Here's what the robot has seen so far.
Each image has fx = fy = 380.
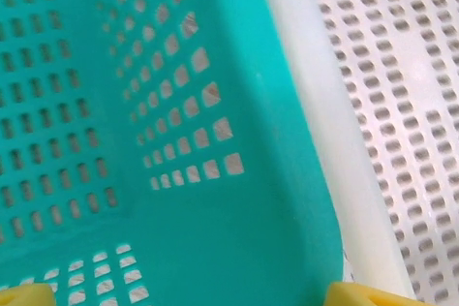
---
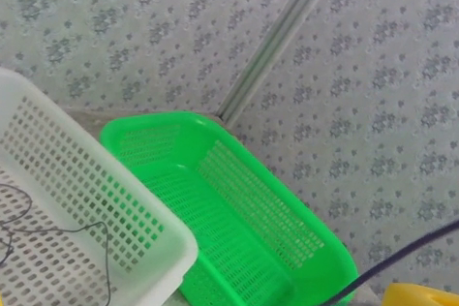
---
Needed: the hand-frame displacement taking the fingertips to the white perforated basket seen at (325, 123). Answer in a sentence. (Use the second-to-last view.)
For the tool tip to get to the white perforated basket seen at (325, 123), move it 0.074 m to the right, 0.002 m up and 0.126 m forward.
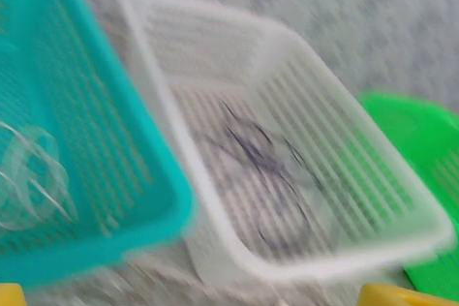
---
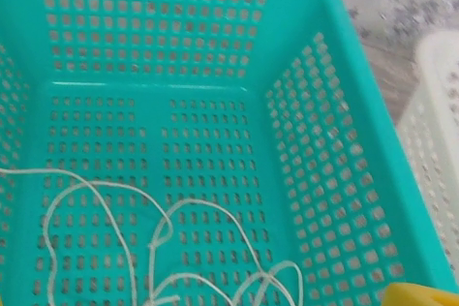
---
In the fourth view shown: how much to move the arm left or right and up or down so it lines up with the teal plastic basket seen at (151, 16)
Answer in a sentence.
In the wrist camera view, aligning the jaws with the teal plastic basket seen at (151, 16) takes a move of 0.030 m to the left and 0.047 m up.
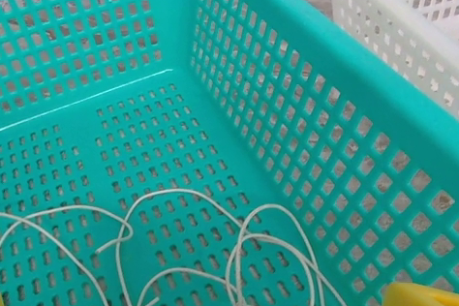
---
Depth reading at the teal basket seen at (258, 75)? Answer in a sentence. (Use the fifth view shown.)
Along the camera's viewing axis, the teal basket seen at (258, 75) is 0.227 m out.
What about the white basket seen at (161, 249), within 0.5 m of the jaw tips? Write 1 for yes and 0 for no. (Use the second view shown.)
1
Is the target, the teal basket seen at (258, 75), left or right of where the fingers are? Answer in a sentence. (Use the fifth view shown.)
To bring the tool in line with the teal basket seen at (258, 75), nudge it right.
